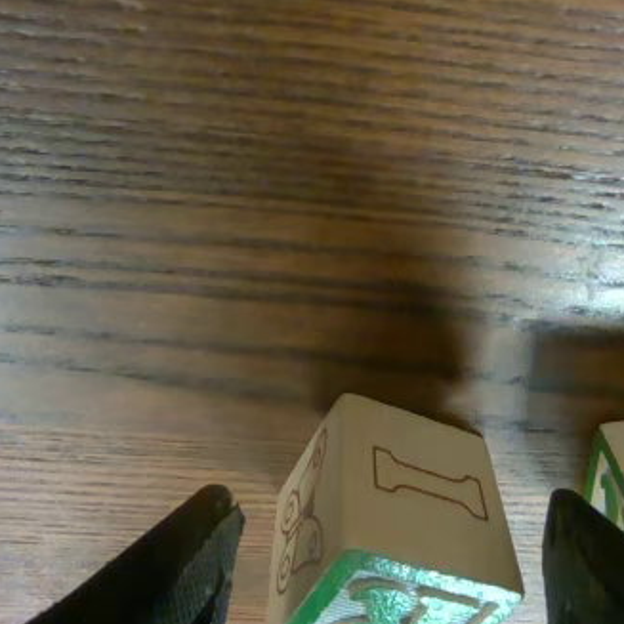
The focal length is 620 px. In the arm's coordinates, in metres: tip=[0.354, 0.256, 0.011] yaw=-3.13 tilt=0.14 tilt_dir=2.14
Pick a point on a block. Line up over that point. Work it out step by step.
Block: pixel (394, 548)
Going straight down, the gripper lands at: (384, 518)
Error right in the image ≈ 0.000 m
Error up in the image ≈ 0.009 m (measured in the arm's xy plane; from this camera angle, the point appears below the landing spot)
Image right, in the arm's axes = (cos(yaw), sin(yaw)) = (cos(-3.13), sin(-3.13)) = (-1.000, -0.012)
Image up, in the arm's axes = (-sin(yaw), cos(yaw)) = (0.012, -1.000)
Move = error right × image right + error up × image up = 0.000 × (-1.000, -0.012) + 0.009 × (0.012, -1.000) = (0.000, -0.009) m
Target = tip + move = (0.354, 0.256) + (0.000, -0.009) = (0.354, 0.247) m
Length of the move = √(0.000² + (-0.009)²) = 0.009 m
Already lined up (within 0.02 m)? 0.009 < 0.02, so yes
